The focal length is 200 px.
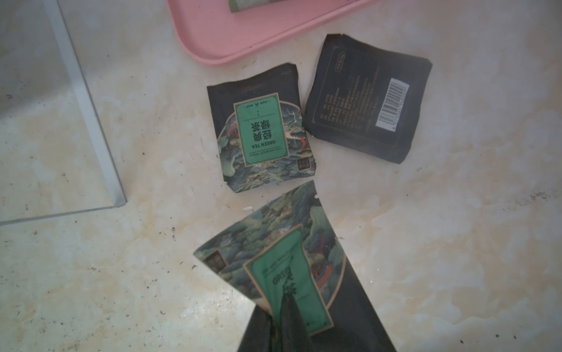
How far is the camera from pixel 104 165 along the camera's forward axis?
176 millimetres

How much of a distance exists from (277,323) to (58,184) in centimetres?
23.3

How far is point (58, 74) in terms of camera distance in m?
0.17

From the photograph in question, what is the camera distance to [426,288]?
16.0 cm

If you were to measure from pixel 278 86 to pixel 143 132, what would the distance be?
0.403ft

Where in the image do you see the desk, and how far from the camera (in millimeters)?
[455,244], 156 millimeters

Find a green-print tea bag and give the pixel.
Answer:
(274, 244)

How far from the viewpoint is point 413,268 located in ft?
0.52

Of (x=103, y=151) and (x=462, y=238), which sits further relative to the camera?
(x=103, y=151)

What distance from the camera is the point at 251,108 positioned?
0.16 m

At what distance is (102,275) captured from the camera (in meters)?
0.18

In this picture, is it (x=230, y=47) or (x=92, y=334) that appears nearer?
(x=230, y=47)

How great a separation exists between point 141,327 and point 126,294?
32 mm

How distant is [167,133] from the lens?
171 millimetres

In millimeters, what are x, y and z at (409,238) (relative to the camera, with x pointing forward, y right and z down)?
(158, 107, 38)

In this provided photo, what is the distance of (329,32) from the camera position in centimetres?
15.7

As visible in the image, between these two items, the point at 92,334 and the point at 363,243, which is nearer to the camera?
the point at 363,243

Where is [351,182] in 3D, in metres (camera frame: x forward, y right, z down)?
(0.160, 0.060, -0.004)

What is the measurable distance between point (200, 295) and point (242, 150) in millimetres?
124
